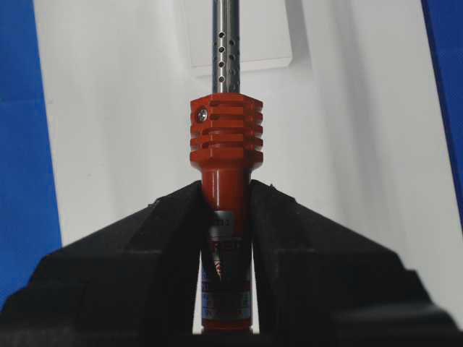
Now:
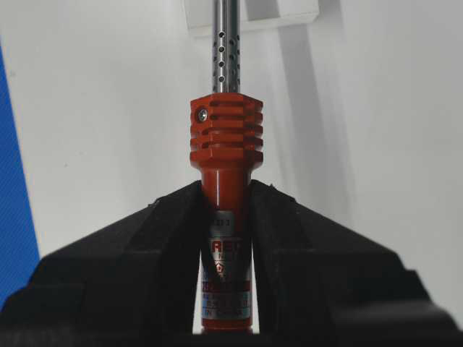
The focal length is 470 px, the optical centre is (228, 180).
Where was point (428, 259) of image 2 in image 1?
hidden
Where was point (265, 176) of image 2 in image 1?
hidden
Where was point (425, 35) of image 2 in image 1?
[376, 77]
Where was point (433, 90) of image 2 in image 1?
[384, 118]
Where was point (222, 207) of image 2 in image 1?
moved
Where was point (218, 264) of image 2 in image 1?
moved
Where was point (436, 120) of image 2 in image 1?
[388, 142]
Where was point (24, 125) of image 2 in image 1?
[57, 142]
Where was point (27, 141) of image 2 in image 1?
[58, 155]
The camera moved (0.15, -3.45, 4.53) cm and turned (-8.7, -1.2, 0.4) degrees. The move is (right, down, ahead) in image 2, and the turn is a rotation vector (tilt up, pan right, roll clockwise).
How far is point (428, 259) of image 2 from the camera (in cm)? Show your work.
Match in image 1: hidden, so can't triangulate
Estimated depth ~ 21.4 cm
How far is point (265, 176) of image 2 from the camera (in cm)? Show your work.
Match in image 1: hidden, so can't triangulate
Estimated depth ~ 21.1 cm
